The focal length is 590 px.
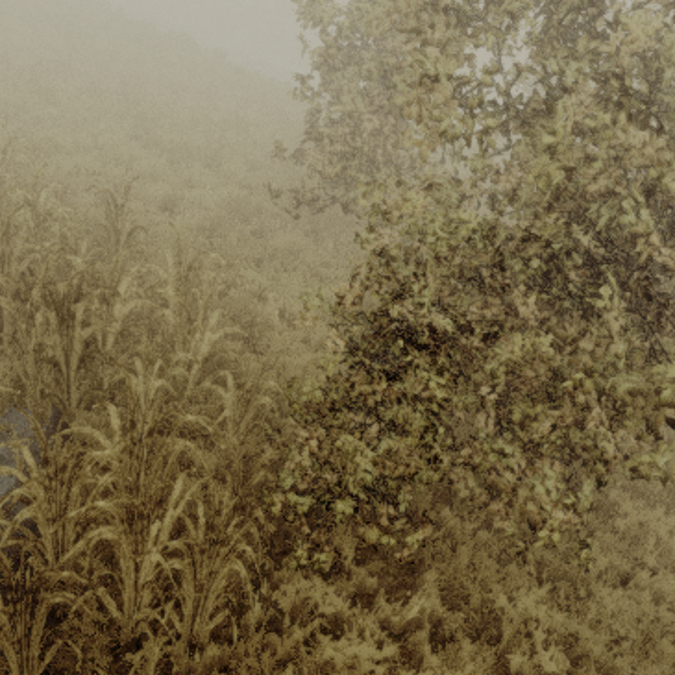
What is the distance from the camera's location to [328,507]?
14.9ft

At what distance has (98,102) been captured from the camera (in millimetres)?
12208

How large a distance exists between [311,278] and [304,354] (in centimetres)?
254

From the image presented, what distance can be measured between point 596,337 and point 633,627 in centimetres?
248

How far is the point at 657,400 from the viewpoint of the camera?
430 centimetres

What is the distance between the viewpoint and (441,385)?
379 cm

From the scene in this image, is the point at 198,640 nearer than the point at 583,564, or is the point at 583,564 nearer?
the point at 198,640

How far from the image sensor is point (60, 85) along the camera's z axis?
12986 mm

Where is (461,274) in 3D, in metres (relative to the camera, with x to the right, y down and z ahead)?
(1.01, -0.55, 4.89)

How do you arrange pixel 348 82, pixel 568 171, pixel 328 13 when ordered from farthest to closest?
pixel 348 82 > pixel 328 13 > pixel 568 171

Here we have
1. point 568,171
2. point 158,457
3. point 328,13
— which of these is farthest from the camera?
point 328,13

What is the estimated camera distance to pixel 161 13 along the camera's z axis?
28.3 m

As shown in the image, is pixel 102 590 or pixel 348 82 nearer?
pixel 102 590

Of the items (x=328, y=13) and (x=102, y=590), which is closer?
(x=102, y=590)

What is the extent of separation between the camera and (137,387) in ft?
18.1

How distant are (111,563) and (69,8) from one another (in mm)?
23567

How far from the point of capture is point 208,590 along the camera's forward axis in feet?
14.4

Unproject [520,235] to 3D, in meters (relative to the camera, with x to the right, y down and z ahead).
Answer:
(1.31, -0.76, 4.27)

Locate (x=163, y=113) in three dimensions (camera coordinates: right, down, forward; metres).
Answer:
(-3.96, -5.11, 12.66)

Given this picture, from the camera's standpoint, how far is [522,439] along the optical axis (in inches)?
198

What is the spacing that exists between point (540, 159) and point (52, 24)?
66.8 ft

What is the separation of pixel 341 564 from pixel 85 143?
940cm
